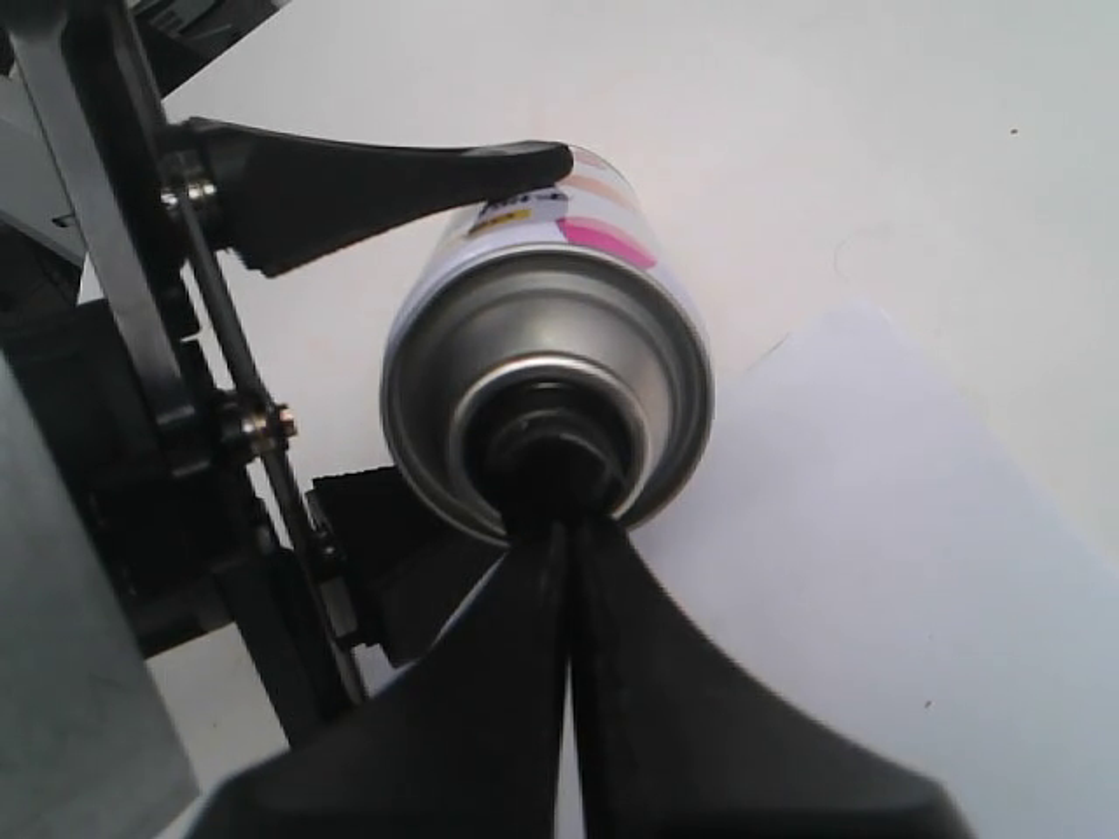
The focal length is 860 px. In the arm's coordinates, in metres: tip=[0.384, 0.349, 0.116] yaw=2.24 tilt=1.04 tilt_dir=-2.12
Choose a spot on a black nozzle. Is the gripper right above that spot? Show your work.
Black nozzle: pixel (556, 451)
Going straight down, the gripper lands at: (820, 781)
Gap right in the picture ≈ 0.001 m
Gap up in the picture ≈ 0.024 m
Picture right, in the arm's axes = (cos(yaw), sin(yaw)) = (cos(2.24), sin(2.24)) = (-0.620, 0.784)
Picture up, in the arm's axes = (-sin(yaw), cos(yaw)) = (-0.784, -0.620)
Move = gap right × picture right + gap up × picture up = 0.001 × (-0.620, 0.784) + 0.024 × (-0.784, -0.620) = (-0.019, -0.014) m
New position = tip + move = (0.384, 0.349) + (-0.019, -0.014) = (0.365, 0.335) m
Length of the move = √((-0.019)² + (-0.014)²) = 0.024 m
Lined up (within 0.02 m)? 0.024 ≥ 0.02, so no
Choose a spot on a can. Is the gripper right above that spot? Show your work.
Can: pixel (549, 378)
Going straight down, the gripper lands at: (820, 781)
Gap right in the picture ≈ 0.001 m
Gap up in the picture ≈ 0.038 m
Picture right, in the arm's axes = (cos(yaw), sin(yaw)) = (cos(2.24), sin(2.24)) = (-0.620, 0.784)
Picture up, in the arm's axes = (-sin(yaw), cos(yaw)) = (-0.784, -0.620)
Move = gap right × picture right + gap up × picture up = 0.001 × (-0.620, 0.784) + 0.038 × (-0.784, -0.620) = (-0.030, -0.023) m
New position = tip + move = (0.384, 0.349) + (-0.030, -0.023) = (0.354, 0.326) m
Length of the move = √((-0.030)² + (-0.023)²) = 0.038 m
Lined up (within 0.02 m)? 0.038 ≥ 0.02, so no
